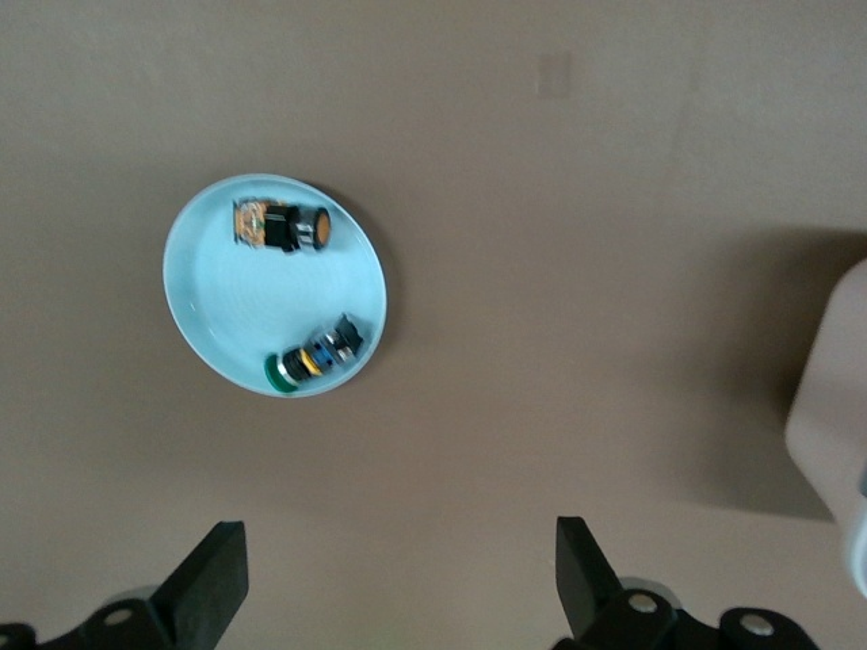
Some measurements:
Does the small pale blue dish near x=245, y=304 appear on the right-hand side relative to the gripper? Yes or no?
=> no
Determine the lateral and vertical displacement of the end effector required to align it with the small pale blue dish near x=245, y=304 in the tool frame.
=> 15.3 cm left and 6.0 cm up
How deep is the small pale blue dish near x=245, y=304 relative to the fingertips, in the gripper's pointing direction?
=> ~28.7 cm
